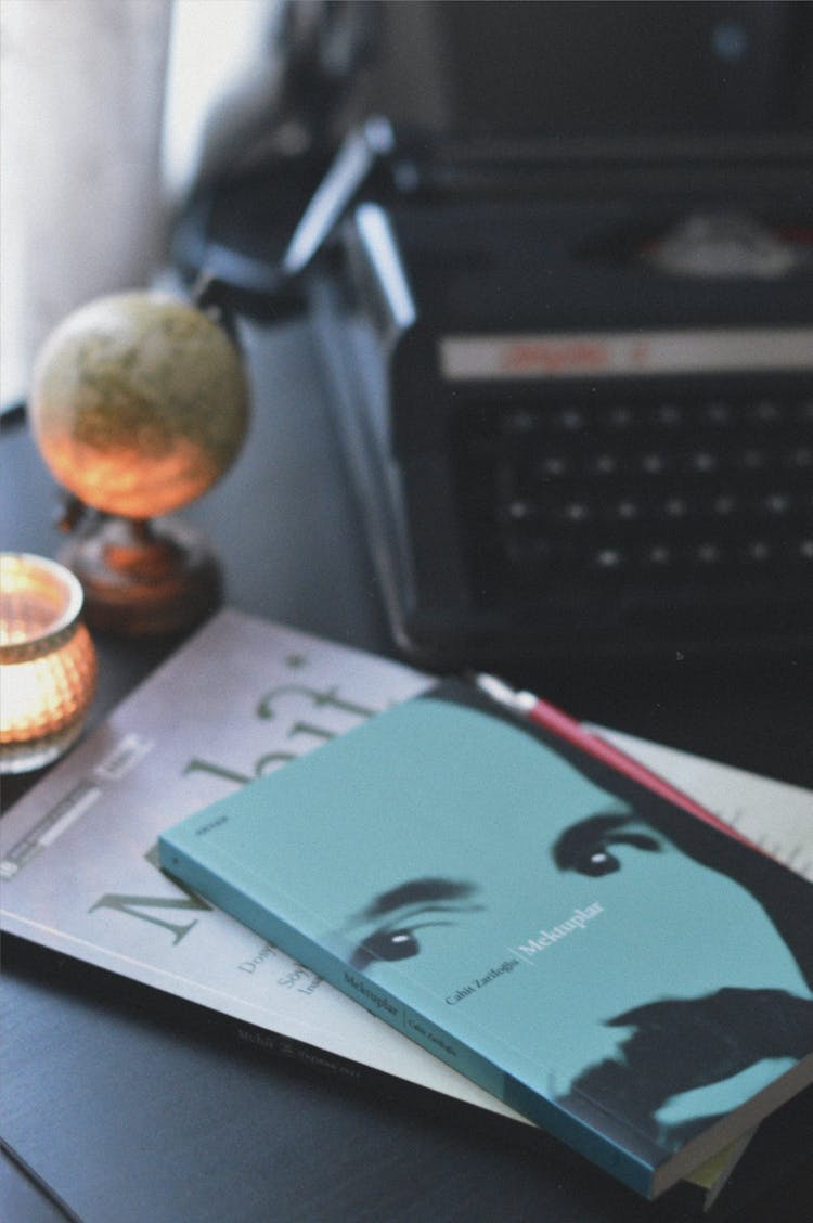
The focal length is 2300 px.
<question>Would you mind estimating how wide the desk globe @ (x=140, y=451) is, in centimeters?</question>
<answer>About 6.9 cm.</answer>
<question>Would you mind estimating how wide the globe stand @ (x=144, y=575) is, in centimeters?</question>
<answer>About 6.0 cm.</answer>
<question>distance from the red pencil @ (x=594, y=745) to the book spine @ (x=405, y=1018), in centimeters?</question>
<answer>About 14.1 cm.</answer>
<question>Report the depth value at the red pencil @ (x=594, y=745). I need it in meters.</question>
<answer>About 0.776 m.</answer>
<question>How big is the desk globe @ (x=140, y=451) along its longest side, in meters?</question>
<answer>About 0.119 m.</answer>
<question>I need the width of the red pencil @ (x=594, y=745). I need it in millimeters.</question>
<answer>About 7 mm.</answer>
